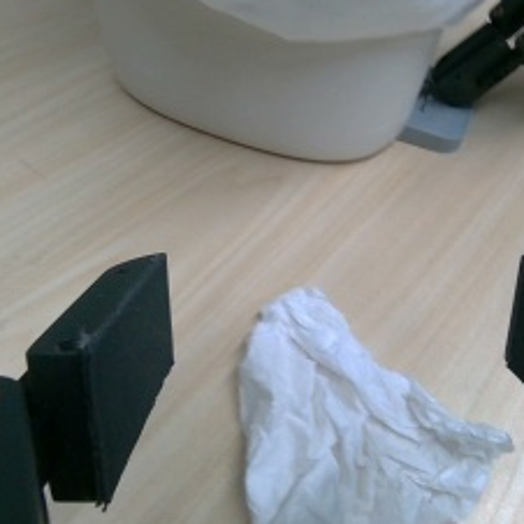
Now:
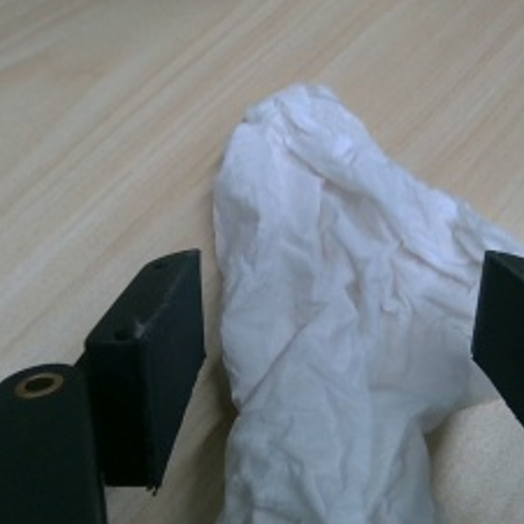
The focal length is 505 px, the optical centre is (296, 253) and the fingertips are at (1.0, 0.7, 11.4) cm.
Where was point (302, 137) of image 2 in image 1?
[301, 331]
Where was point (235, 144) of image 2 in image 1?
[255, 340]
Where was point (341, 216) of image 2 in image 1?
[328, 395]
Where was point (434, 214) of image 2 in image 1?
[393, 390]
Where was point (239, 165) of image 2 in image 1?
[259, 357]
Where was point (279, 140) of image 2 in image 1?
[284, 330]
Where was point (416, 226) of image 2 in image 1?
[380, 400]
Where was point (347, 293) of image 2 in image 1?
[332, 452]
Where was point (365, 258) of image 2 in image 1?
[344, 427]
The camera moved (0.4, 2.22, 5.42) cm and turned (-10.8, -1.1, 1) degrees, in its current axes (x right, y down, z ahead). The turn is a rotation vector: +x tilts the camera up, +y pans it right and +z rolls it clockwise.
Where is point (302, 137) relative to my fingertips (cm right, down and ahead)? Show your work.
Same point in image 1: (301, 331)
Lens distortion: small
Corrected for the turn = (301, 331) rotated by (10.8, 1.1, -1) degrees = (311, 235)
Disparity in y = 235 - 137 = 98 px
Pixels from centre = 235 - 253 = -18 px
Depth = (focal length · move down - pixels from centre · move ahead) / disparity = (505 · 2.22 - (-18) · 5.42) / 98 = (1121.1 - (-97.56)) / 98 = 1218.66 / 98 = 12.4 cm
Right of the camera = (x - centre x) · depth / focal length = (302 - 296) · 12.4 / 505 = 0.1 cm
Down from the camera = (y - centre y) · depth / focal length = (137 - 253) · 12.4 / 505 = -2.8 cm
Offset = (right, down, depth) - fingertips = (0.1, -2.8, 12.4) - (1.0, 0.7, 11.4) = (-0.9, -3.5, 1.0) cm
Between the fingers? no
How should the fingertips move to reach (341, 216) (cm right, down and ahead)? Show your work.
Same point in image 1: (328, 395)
Lens distortion: small
Corrected for the turn = (328, 395) rotated by (10.8, 1.1, -1) degrees = (338, 296)
Disparity in y = 296 - 216 = 80 px
Pixels from centre = 296 - 253 = 43 px
Depth = (focal length · move down - pixels from centre · move ahead) / disparity = (505 · 2.22 - 43 · 5.42) / 80 = (1121.1 - 233.06) / 80 = 888.04 / 80 = 11.1 cm
Right of the camera = (x - centre x) · depth / focal length = (341 - 296) · 11.1 / 505 = 1.0 cm
Down from the camera = (y - centre y) · depth / focal length = (216 - 253) · 11.1 / 505 = -0.8 cm
Offset = (right, down, depth) - fingertips = (1.0, -0.8, 11.1) - (1.0, 0.7, 11.4) = (0.0, -1.5, -0.3) cm
Between the fingers? maybe
